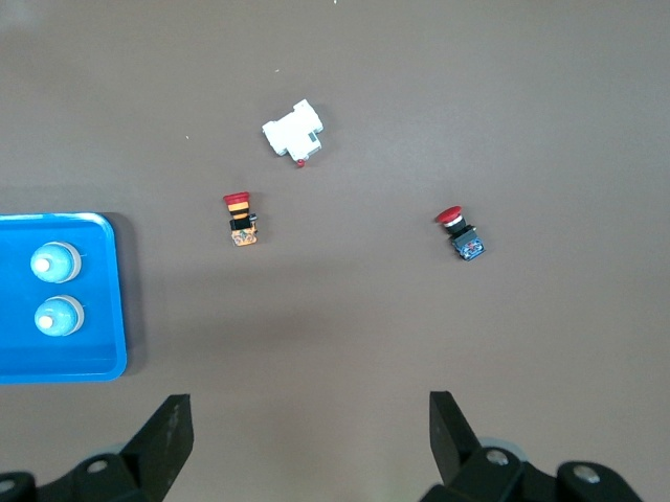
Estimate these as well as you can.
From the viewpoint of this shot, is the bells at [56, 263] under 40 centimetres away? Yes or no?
No
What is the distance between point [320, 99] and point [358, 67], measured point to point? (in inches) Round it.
3 inches
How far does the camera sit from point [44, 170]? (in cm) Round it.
62 centimetres
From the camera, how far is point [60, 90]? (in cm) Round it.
60 centimetres
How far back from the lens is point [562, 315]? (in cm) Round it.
63 centimetres
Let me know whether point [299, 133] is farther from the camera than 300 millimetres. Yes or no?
Yes
